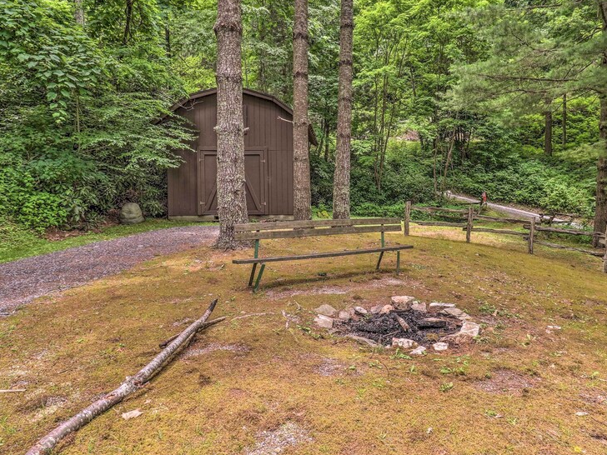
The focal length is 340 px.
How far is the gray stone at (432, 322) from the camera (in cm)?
407.8
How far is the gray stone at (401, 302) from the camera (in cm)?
463.1
